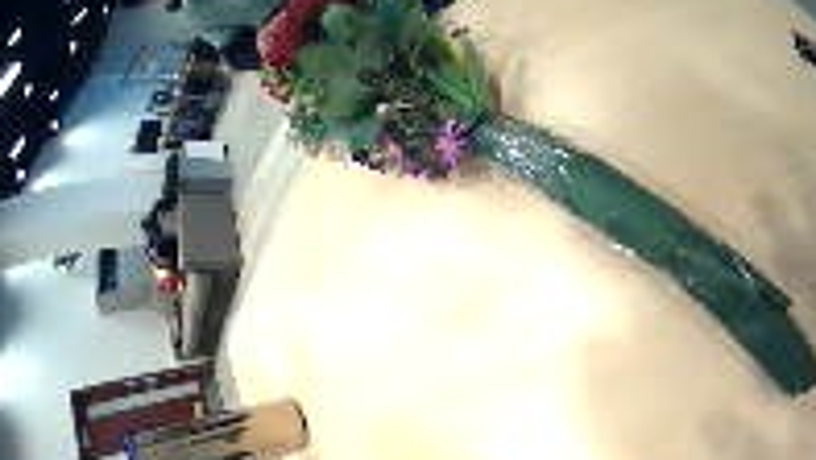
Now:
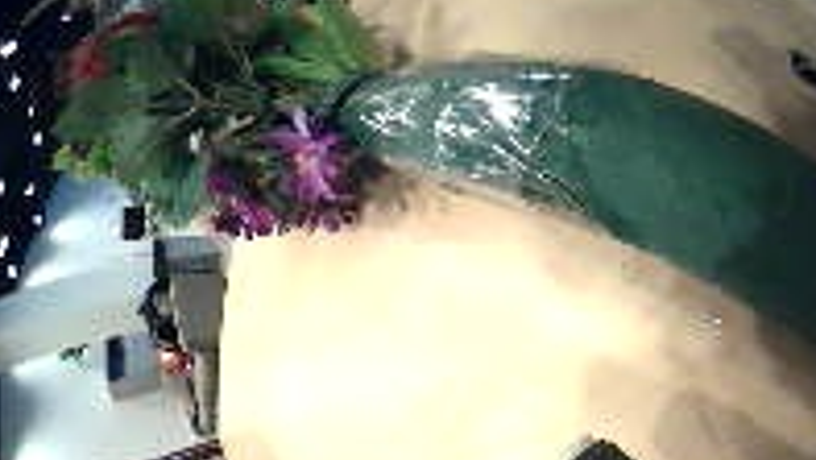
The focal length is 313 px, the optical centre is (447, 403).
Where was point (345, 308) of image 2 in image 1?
[421, 232]
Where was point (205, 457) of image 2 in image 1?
[178, 382]
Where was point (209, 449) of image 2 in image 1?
[183, 374]
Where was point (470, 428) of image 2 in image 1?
[493, 308]
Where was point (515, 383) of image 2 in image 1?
[524, 283]
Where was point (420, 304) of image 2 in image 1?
[477, 236]
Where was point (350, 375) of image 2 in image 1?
[413, 275]
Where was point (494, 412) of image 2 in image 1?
[510, 298]
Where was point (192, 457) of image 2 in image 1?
[168, 379]
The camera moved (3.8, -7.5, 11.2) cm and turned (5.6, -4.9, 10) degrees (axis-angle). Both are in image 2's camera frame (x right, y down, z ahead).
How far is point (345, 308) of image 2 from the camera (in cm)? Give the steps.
In image 1: (421, 232)
Lens distortion: too large to triangulate
Estimated depth ~ 19.2 cm
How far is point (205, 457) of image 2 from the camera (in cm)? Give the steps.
In image 1: (178, 382)
Lens distortion: too large to triangulate
Estimated depth ~ 313.3 cm
